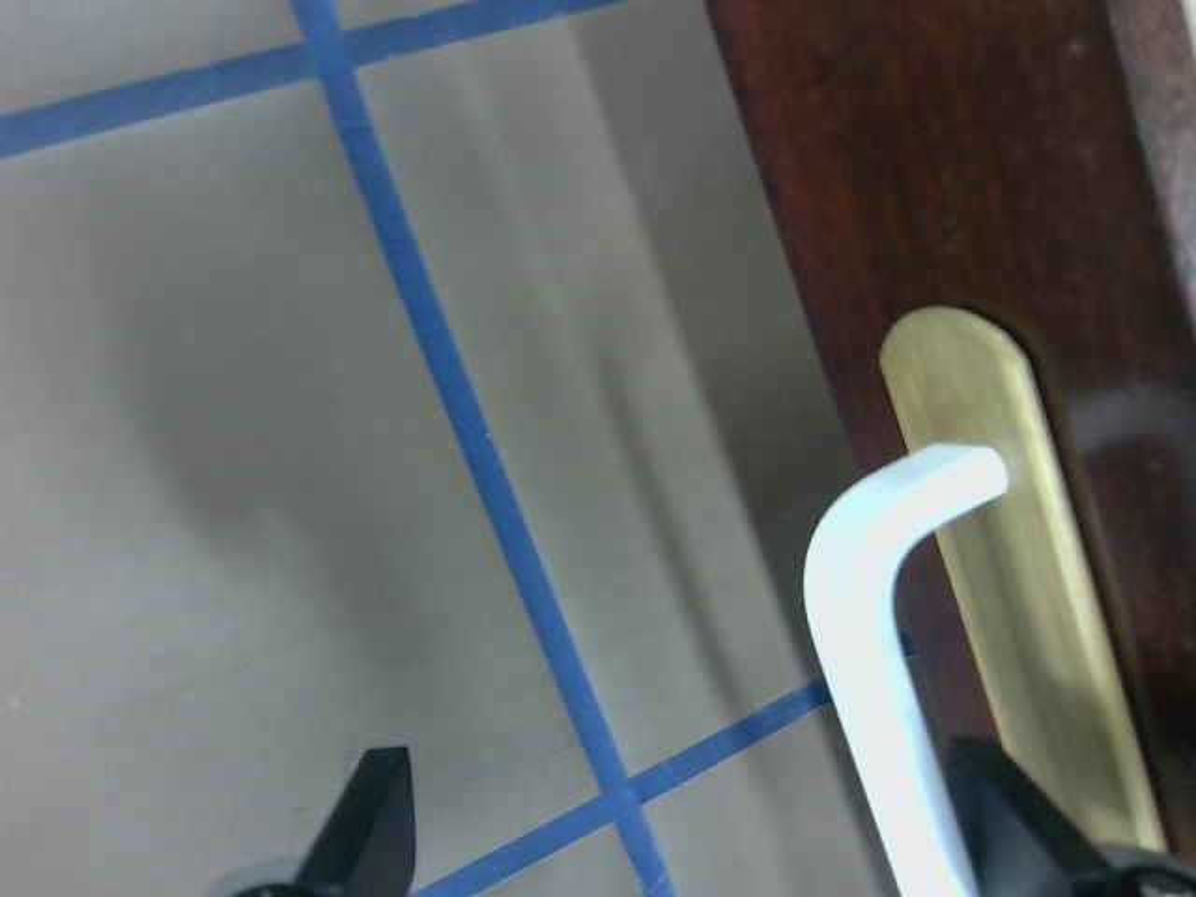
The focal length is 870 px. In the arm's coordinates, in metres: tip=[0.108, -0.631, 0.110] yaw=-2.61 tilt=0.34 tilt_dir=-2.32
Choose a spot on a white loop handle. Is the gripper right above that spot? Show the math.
White loop handle: pixel (862, 542)
Where the gripper would land: (529, 633)
Gap right in the picture ≈ 0.020 m
Gap up in the picture ≈ 0.043 m
Picture right, in the arm's axes = (cos(yaw), sin(yaw)) = (cos(-2.61), sin(-2.61)) = (-0.862, -0.507)
Picture up, in the arm's axes = (-sin(yaw), cos(yaw)) = (0.507, -0.862)
Move = gap right × picture right + gap up × picture up = 0.020 × (-0.862, -0.507) + 0.043 × (0.507, -0.862) = (0.005, -0.047) m
Goal = tip + move = (0.108, -0.631) + (0.005, -0.047) = (0.113, -0.678) m
Distance to move = √(0.005² + (-0.047)²) = 0.047 m
Lined up (within 0.02 m)? 0.047 ≥ 0.02, so no
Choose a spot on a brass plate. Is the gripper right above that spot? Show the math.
Brass plate: pixel (961, 378)
Where the gripper would land: (529, 633)
Gap right in the picture ≈ 0.036 m
Gap up in the picture ≈ 0.068 m
Picture right, in the arm's axes = (cos(yaw), sin(yaw)) = (cos(-2.61), sin(-2.61)) = (-0.862, -0.507)
Picture up, in the arm's axes = (-sin(yaw), cos(yaw)) = (0.507, -0.862)
Move = gap right × picture right + gap up × picture up = 0.036 × (-0.862, -0.507) + 0.068 × (0.507, -0.862) = (0.003, -0.077) m
Goal = tip + move = (0.108, -0.631) + (0.003, -0.077) = (0.111, -0.708) m
Distance to move = √(0.003² + (-0.077)²) = 0.077 m
Lined up (within 0.02 m)? 0.077 ≥ 0.02, so no
